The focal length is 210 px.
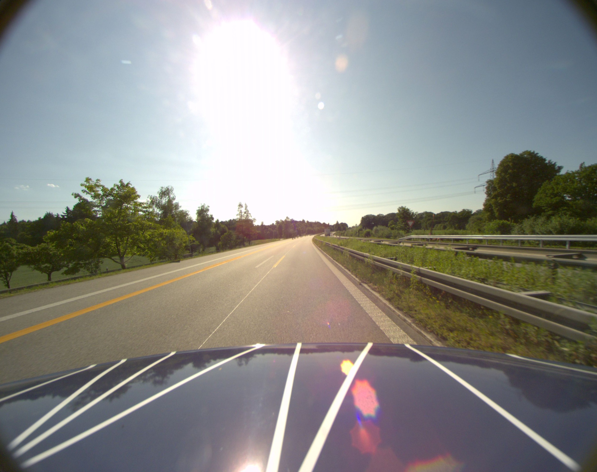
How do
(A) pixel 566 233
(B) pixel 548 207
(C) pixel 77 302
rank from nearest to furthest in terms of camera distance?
(C) pixel 77 302 → (A) pixel 566 233 → (B) pixel 548 207

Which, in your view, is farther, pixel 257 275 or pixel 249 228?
pixel 249 228

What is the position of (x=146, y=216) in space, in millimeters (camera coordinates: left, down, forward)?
(12387, -1743, 16977)

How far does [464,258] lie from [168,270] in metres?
12.4

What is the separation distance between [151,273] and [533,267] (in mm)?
13191

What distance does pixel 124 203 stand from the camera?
46.8ft

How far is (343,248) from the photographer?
13028mm

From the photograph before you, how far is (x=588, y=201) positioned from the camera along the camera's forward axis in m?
46.1

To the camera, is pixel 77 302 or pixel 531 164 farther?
pixel 531 164

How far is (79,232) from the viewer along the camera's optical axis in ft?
41.2

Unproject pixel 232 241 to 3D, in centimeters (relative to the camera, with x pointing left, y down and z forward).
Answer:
(1216, 55, 3790)

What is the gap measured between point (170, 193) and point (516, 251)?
54.6 m

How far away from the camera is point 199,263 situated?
13.6m

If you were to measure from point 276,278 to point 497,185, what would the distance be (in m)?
88.3

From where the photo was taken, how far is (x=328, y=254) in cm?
1564

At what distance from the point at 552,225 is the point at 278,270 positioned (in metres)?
20.0

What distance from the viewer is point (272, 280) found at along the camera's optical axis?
7816 millimetres

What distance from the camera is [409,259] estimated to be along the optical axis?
620 cm

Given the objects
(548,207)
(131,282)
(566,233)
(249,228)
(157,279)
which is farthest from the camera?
(548,207)

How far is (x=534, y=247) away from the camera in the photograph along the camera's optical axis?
1404 cm

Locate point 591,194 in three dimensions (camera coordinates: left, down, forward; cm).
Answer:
(-6099, -919, 4383)

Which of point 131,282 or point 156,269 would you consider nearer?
point 131,282

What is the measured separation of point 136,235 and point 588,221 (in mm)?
31014
